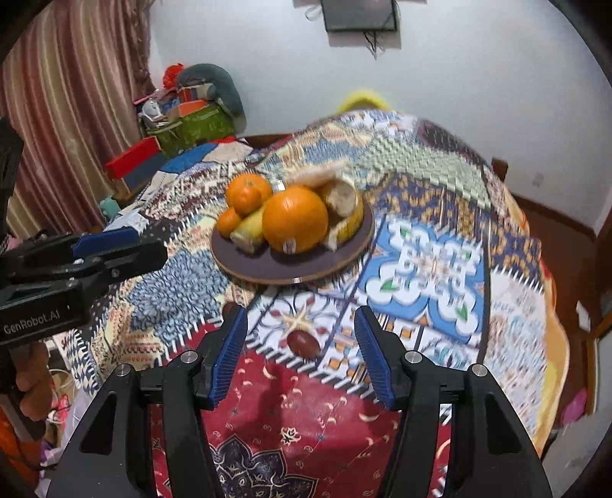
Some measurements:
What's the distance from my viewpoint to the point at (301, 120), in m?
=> 1.40 m
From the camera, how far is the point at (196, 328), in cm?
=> 20 cm
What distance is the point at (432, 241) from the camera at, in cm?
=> 23 cm
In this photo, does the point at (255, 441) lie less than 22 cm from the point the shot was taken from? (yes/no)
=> yes
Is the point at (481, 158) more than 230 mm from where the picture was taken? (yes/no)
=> yes
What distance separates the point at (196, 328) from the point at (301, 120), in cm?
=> 154 cm
